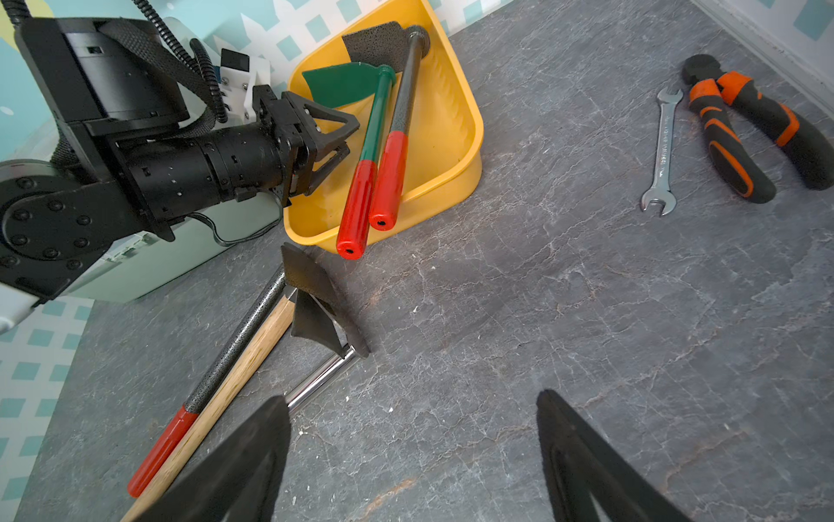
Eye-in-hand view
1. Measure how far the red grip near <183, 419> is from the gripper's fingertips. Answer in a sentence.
The gap is 16 in.
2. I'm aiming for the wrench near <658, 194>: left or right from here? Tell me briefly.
Right.
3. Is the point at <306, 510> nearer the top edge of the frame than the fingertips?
No.
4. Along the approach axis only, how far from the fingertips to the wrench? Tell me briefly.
The wrench: 8 in.
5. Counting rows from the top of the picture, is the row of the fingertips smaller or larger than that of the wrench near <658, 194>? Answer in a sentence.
The row number is larger for the fingertips.
